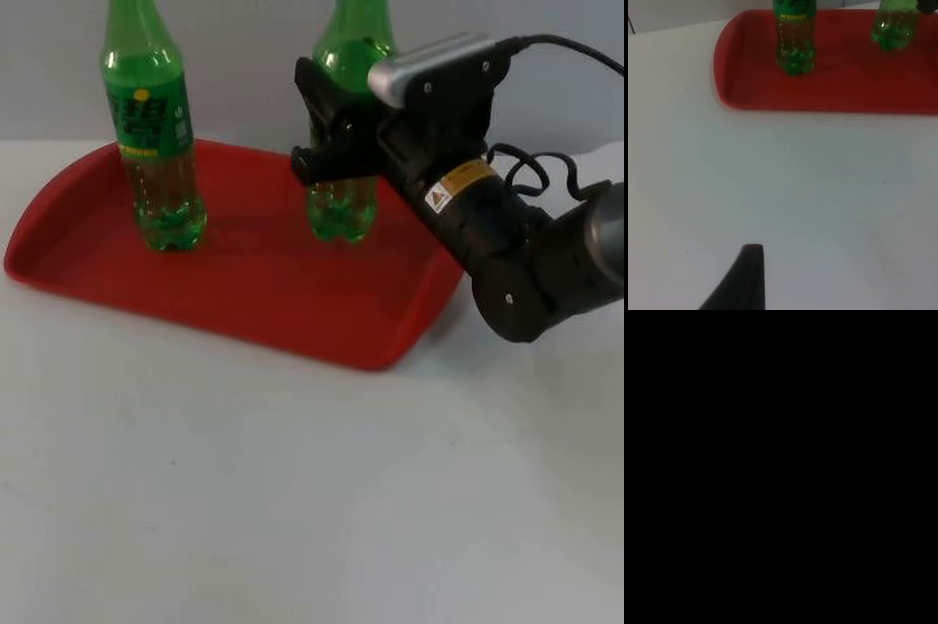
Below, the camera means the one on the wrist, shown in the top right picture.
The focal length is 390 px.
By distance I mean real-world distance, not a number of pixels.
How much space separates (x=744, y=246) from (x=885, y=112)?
10.97 inches

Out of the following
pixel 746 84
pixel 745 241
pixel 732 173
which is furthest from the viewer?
pixel 746 84

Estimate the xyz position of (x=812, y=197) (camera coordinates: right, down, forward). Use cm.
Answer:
(3.6, 5.2, 47.8)

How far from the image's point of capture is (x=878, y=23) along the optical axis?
611 mm

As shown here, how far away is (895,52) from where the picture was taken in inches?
25.68

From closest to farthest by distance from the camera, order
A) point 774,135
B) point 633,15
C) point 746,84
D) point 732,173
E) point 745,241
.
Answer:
point 745,241 < point 732,173 < point 774,135 < point 746,84 < point 633,15

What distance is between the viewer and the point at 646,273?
0.420 m

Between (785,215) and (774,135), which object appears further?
(774,135)

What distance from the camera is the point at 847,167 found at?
508 mm

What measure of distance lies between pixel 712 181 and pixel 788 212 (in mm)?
106

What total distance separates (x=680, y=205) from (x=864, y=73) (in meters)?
0.345

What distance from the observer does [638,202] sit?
0.478 metres

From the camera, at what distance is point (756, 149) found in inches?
20.83

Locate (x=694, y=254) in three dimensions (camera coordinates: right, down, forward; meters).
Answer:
(-0.097, 0.110, 0.433)

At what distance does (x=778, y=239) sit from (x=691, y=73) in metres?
0.330

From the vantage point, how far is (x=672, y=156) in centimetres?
52.5

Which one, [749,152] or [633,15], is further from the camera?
[633,15]

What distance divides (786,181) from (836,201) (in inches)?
2.62

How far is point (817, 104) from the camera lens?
577mm

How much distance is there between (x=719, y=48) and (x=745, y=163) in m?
0.217

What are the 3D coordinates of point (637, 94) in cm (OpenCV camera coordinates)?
(-22.3, -9.4, 60.8)

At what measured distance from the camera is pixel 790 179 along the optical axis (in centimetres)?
49.6

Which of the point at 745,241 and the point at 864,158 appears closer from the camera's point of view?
the point at 745,241
